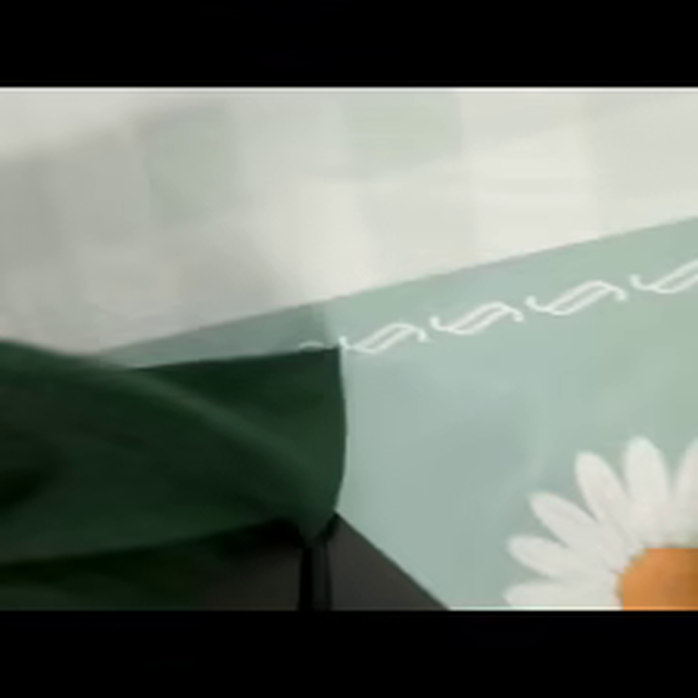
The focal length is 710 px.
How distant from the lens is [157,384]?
11.72 inches

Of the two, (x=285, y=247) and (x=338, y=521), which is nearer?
(x=338, y=521)

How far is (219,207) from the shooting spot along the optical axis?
28.6 centimetres

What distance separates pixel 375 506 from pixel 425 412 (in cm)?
4.6

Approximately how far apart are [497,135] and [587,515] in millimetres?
148

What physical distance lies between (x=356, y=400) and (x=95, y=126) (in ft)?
0.50

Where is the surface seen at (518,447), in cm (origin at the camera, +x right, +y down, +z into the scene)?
(8.4, 2.3, 28.0)

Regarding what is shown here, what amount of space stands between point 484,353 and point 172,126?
0.496ft

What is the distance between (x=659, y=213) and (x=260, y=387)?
160mm

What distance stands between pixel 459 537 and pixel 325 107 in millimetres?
178

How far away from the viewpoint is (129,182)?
0.29 m

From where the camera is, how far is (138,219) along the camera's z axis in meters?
0.29

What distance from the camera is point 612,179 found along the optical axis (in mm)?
252

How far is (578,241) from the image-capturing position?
0.26 meters

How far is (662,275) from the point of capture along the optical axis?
255 millimetres

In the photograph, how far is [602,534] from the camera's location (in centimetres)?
28.0

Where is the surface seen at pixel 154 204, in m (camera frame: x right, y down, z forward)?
(-0.061, -0.075, 0.291)

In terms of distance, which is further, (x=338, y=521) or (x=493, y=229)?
(x=493, y=229)

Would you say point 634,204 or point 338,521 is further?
point 634,204

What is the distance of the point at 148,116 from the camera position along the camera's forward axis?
0.28 metres

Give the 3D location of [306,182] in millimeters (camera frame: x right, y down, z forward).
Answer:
(1, -80, 276)
